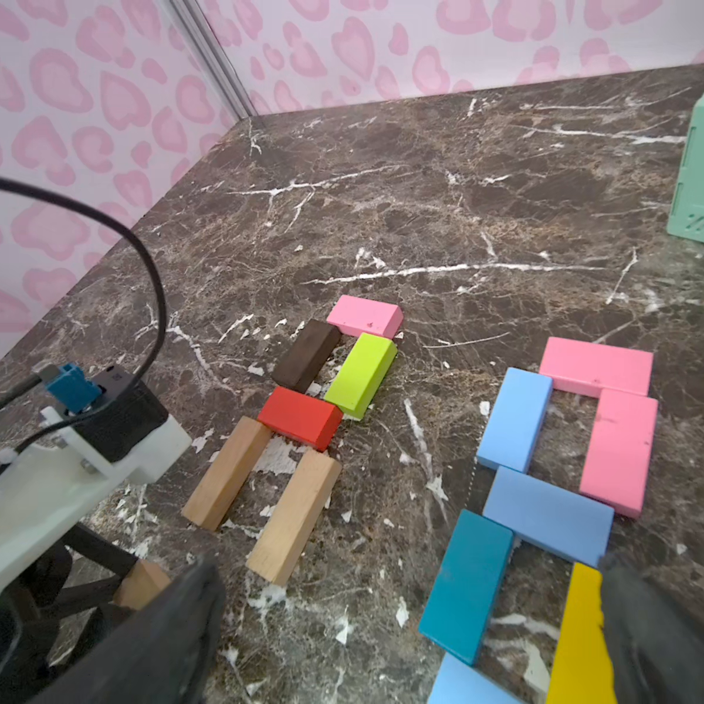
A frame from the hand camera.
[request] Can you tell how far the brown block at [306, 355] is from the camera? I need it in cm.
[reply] About 32.5 centimetres
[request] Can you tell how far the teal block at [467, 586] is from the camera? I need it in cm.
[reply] About 19.9 centimetres
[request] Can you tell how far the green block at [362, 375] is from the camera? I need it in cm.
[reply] About 29.6 centimetres
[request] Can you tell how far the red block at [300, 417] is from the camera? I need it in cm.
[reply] About 29.2 centimetres
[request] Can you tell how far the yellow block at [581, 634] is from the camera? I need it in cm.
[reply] About 17.5 centimetres
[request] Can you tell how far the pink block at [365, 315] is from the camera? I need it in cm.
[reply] About 32.8 centimetres
